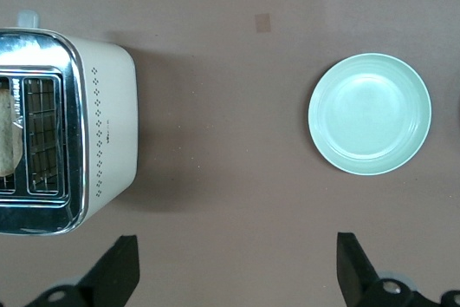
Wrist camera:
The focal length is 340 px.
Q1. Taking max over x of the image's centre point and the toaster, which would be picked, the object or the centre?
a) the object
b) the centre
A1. b) the centre

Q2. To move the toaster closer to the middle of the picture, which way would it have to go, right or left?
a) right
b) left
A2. a) right

